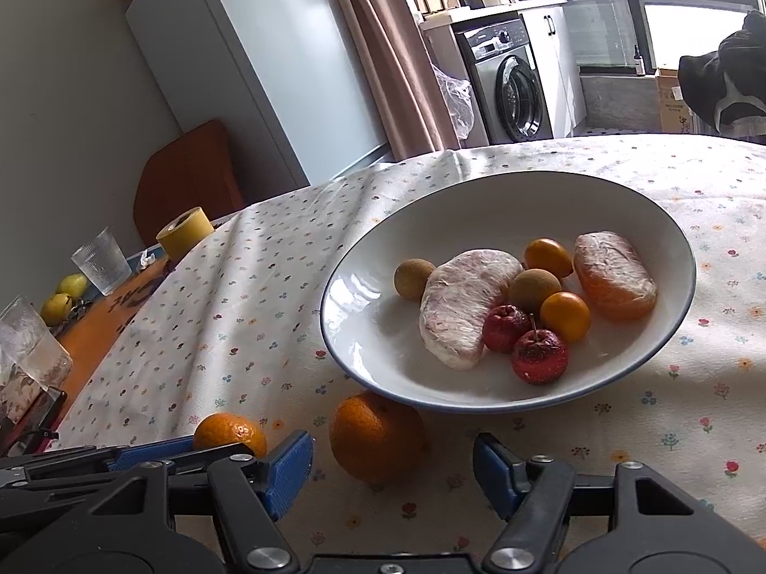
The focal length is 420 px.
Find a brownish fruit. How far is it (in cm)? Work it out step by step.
Position in the image: (412, 274)
Endpoints: (403, 297), (419, 259)
Apparent size = sqrt((419 - 403)^2 + (297 - 259)^2) = 41 px
True size: about 2.6 cm
Depth = focal length * true size / apparent size = 420 * 2.6 / 41 = 26.6 cm
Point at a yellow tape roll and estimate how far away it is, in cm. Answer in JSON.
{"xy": [192, 227], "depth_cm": 51.7}
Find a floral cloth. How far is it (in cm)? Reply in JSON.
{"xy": [724, 413], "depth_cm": 14.0}
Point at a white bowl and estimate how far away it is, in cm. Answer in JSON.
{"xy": [368, 327], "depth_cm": 23.9}
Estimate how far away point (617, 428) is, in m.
0.16
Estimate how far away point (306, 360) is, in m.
0.26
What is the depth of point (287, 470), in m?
0.11
